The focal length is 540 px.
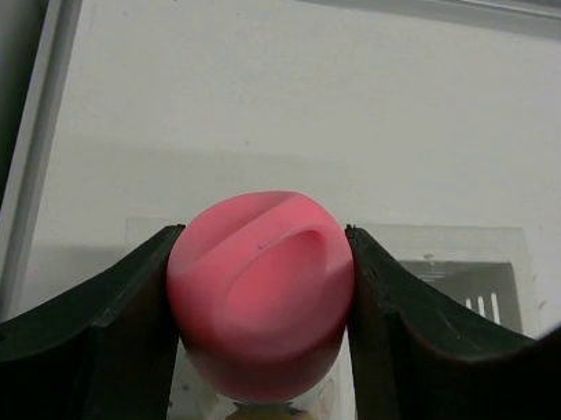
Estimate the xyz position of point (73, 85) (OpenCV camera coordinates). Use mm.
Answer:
(-148, -89, 379)

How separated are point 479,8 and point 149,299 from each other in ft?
1.560

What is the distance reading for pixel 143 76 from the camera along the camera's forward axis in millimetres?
391

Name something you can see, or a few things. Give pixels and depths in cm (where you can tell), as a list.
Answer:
- pink-capped clear tube (260, 277)
- white perforated bin (466, 257): 25.3 cm

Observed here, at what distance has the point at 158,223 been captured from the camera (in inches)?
9.26

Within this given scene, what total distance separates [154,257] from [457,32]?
1.345ft

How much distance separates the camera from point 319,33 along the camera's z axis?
427mm

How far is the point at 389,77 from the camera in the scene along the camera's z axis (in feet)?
1.398

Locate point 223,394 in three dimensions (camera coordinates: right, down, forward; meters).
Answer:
(-0.013, 0.042, 0.125)

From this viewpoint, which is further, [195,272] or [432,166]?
[432,166]

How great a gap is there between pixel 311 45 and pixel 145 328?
354 mm

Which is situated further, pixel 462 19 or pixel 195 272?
pixel 462 19

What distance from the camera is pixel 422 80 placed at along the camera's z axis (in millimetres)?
431

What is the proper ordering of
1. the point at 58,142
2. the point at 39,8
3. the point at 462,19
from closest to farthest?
the point at 58,142
the point at 462,19
the point at 39,8

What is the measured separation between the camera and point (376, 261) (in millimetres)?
115

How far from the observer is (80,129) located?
0.372 metres

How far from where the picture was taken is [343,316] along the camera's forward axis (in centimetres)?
12.1

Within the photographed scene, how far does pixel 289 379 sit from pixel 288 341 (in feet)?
0.034
